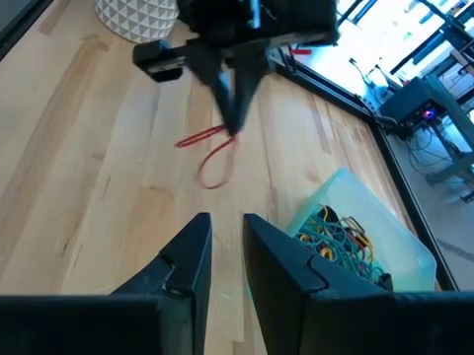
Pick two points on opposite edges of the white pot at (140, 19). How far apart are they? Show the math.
Real span ≈ 10.9 cm
Opposite edges: (103, 21), (174, 21)
Span in pixels = 174 − 103 = 71 px
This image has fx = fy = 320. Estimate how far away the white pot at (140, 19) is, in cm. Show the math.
Distance from the camera = focal length × real span ÷ span in pixels = 320 × 10.9 ÷ 71 = 49.1 cm
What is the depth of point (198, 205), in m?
0.382
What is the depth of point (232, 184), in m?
0.431
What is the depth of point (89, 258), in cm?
28.4
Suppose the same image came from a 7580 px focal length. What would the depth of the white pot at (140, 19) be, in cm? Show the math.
Distance from the camera = focal length × real span ÷ span in pixels = 7580 × 10.9 ÷ 71 = 1163.7 cm
